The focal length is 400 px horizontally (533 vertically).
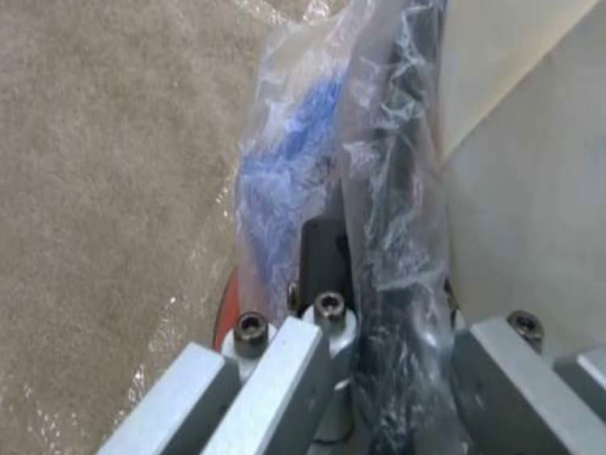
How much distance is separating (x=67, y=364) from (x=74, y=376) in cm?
1.2

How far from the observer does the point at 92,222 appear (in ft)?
1.55

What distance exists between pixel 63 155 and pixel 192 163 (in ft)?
0.49

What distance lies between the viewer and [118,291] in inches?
17.78

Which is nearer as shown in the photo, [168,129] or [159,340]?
[159,340]

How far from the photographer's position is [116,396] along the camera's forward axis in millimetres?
412

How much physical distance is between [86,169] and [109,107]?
0.254 feet

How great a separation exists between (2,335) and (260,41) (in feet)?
1.50

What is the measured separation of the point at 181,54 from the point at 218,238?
0.24 m

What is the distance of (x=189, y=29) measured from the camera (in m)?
0.62

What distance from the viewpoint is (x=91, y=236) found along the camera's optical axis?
466 mm

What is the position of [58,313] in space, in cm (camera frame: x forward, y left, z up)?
(42.8, 25.5, -6.7)

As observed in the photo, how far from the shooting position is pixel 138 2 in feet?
2.01

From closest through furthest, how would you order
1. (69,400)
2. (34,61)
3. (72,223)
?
(69,400)
(72,223)
(34,61)

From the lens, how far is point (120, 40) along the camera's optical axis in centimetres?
57.6

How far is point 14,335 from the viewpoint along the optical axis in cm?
41.0

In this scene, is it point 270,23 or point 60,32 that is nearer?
point 60,32

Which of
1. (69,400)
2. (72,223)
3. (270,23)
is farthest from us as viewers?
(270,23)

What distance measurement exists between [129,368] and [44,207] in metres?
0.17

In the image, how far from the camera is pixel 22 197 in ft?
1.51

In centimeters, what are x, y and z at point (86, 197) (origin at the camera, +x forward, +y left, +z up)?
(48.0, 25.6, 2.7)

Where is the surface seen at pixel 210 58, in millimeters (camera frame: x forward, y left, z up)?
(608, 140, 195)

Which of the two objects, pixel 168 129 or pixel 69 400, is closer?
pixel 69 400
